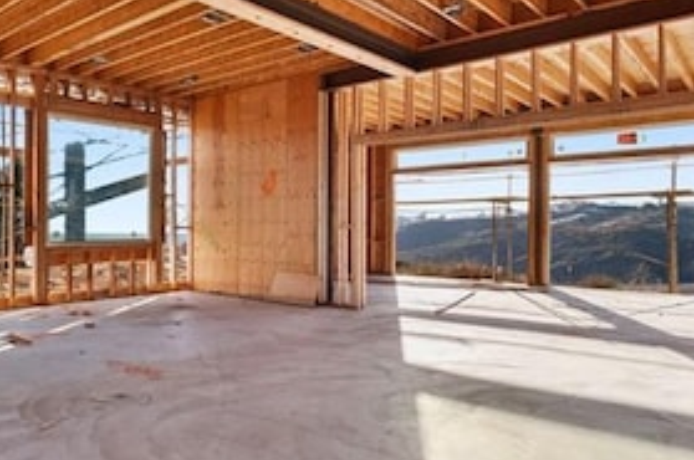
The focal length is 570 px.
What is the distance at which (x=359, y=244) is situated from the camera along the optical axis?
30.0 feet

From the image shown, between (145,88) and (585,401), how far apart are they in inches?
331

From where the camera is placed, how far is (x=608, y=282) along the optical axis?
44.8ft

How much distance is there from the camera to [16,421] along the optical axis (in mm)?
3348

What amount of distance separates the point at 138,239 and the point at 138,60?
328cm

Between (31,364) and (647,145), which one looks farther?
(647,145)

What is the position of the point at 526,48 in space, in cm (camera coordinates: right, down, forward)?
(198, -212, 714)

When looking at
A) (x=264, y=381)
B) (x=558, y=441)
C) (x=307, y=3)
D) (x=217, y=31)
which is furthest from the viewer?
(x=217, y=31)

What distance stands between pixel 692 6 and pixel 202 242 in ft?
25.8

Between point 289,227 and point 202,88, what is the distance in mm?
3021

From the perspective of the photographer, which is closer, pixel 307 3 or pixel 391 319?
pixel 307 3

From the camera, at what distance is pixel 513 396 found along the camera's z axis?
14.7ft

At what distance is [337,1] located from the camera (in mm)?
6228

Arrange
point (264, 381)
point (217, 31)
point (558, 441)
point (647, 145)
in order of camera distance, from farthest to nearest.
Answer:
point (647, 145), point (217, 31), point (264, 381), point (558, 441)

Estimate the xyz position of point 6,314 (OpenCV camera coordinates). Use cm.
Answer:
(-486, 120, 743)

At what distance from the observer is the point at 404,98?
11.5m

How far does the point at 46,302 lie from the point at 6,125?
2.76 m

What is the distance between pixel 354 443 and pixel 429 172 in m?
12.2

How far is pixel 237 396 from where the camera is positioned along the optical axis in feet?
13.5

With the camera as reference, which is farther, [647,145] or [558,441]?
[647,145]

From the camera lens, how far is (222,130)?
406 inches

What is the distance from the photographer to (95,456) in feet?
9.56

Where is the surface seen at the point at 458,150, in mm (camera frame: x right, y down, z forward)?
(2911, -2223, 16827)
